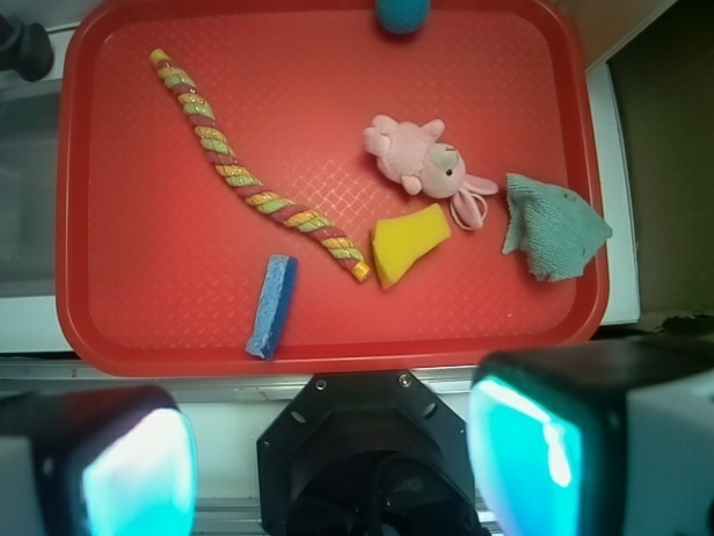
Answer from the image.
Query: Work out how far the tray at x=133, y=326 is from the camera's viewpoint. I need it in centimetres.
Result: about 26.9 centimetres
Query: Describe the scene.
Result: A red tray holds a twisted multicoloured rope-like stick, a pink plush bunny, a yellow wedge, a blue sponge-like strip, a teal cloth and a blue ball. Parts of a gripper with glowing cyan pads are visible along the bottom of the view.
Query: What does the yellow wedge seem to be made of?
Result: It seems to be made of soft foam or sponge.
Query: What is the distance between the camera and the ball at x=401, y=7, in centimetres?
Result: about 27.3 centimetres
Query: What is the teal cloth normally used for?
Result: It is normally used for wiping and cleaning surfaces.
